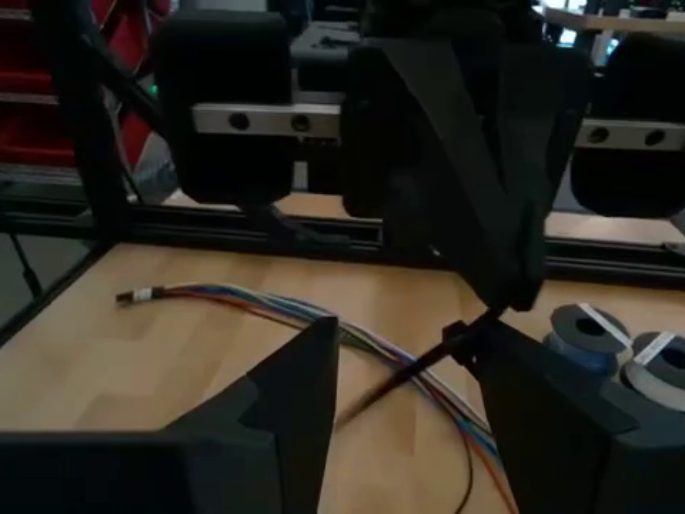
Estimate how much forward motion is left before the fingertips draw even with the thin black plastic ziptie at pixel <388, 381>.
roughly 227 millimetres
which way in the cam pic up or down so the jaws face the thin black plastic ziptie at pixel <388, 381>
down
